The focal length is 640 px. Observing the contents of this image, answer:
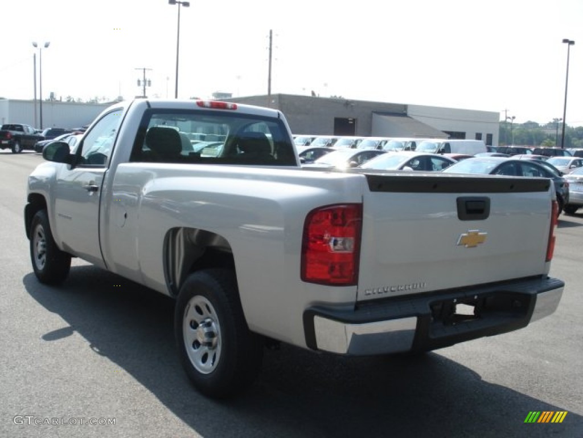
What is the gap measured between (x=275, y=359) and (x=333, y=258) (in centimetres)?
209

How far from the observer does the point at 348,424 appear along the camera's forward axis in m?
4.09

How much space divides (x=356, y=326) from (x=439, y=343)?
72 cm

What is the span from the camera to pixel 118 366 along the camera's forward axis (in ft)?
16.2

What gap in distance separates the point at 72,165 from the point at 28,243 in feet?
14.0

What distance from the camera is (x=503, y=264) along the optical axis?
433 centimetres

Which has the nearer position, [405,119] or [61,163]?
[61,163]

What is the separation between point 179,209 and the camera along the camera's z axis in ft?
14.8

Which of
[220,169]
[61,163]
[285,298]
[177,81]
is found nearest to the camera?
[285,298]

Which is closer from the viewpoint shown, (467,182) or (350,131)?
(467,182)

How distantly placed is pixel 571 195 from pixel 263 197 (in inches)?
654

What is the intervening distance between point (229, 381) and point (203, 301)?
58cm

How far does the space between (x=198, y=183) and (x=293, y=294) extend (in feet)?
4.10

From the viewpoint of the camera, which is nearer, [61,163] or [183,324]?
[183,324]

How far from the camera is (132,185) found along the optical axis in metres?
5.20

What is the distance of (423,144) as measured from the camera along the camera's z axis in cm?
3089

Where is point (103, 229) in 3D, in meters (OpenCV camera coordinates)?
(-1.65, 0.09, 5.62)

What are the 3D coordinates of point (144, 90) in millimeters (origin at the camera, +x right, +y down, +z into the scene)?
(-11536, -10063, 50219)

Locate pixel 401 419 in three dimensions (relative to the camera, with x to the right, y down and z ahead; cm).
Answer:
(73, 132, 422)

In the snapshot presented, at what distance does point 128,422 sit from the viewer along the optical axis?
4.00 meters

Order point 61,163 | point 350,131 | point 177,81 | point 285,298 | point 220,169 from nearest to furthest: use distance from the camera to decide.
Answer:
point 285,298 → point 220,169 → point 61,163 → point 177,81 → point 350,131

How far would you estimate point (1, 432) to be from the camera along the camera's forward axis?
3.86 metres

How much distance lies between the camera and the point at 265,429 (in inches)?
156
